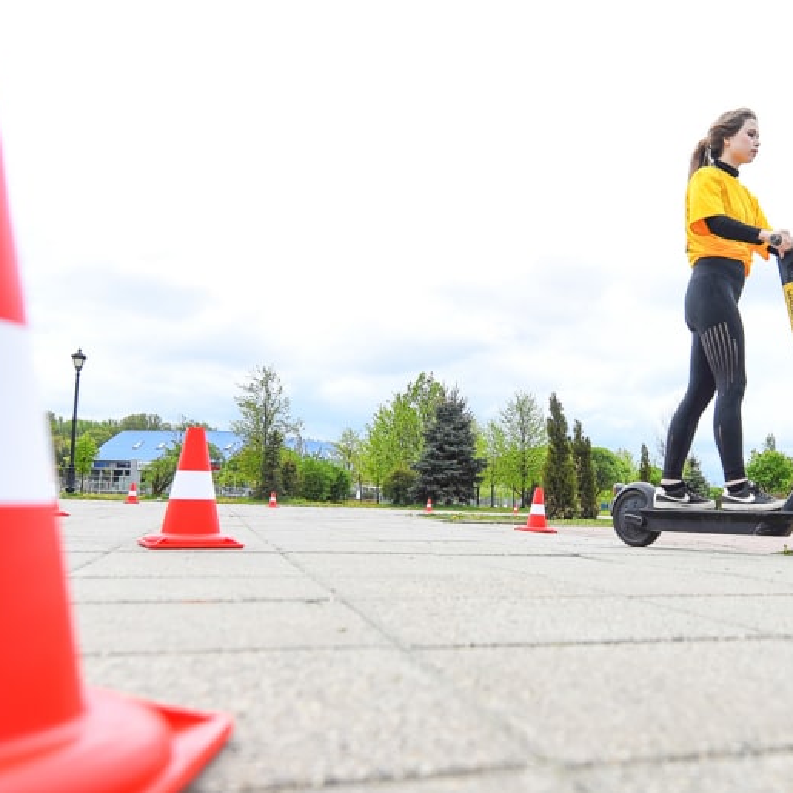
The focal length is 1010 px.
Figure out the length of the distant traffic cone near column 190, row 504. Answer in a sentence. In the real world, the longest dimension of the distant traffic cone near column 190, row 504 is about 0.49 m.
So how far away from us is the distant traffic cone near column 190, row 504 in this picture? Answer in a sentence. The distant traffic cone near column 190, row 504 appears at a camera distance of 4.07 m.
